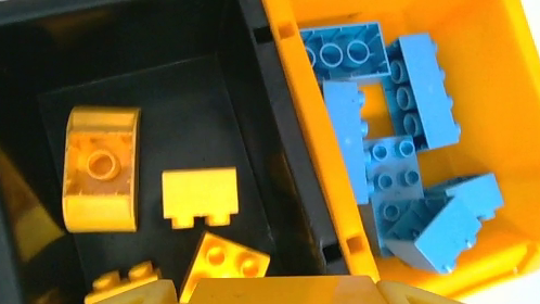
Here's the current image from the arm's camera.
Turn this picture through a half turn: is the black bin at [175, 45] then on the left or right of it?
Answer:
right
Would the black bin at [175, 45] be on the left or right hand side of a person facing the camera head-on?
Answer:
right
